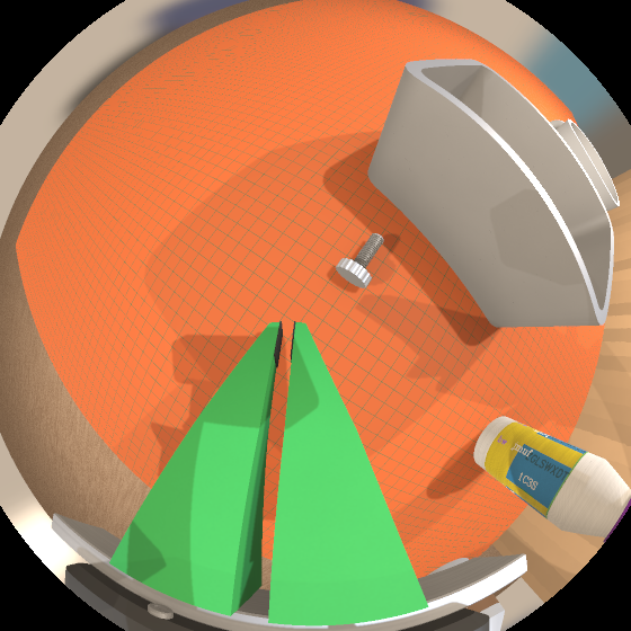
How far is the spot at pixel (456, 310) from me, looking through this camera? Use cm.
13 centimeters
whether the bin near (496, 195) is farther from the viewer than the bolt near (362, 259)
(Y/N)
N
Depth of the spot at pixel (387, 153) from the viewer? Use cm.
10 centimeters
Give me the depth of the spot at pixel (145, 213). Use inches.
5 inches
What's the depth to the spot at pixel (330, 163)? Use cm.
13 centimeters
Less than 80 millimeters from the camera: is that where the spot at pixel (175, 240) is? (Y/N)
N
